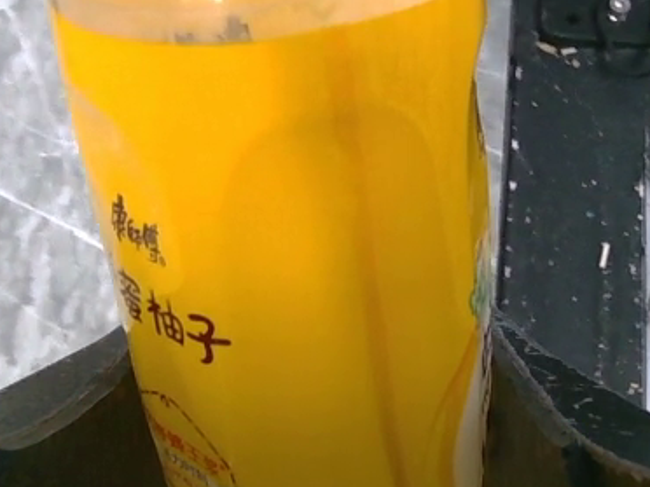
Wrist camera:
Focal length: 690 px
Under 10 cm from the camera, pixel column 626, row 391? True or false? False.
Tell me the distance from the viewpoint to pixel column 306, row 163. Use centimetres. Approximately 6.1 cm.
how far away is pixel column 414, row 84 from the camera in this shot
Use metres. Approximately 0.061 m.
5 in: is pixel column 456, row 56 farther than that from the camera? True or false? False.
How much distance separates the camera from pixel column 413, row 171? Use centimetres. Approximately 6.5 cm.
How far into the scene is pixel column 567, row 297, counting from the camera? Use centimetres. Approximately 29.4 cm.
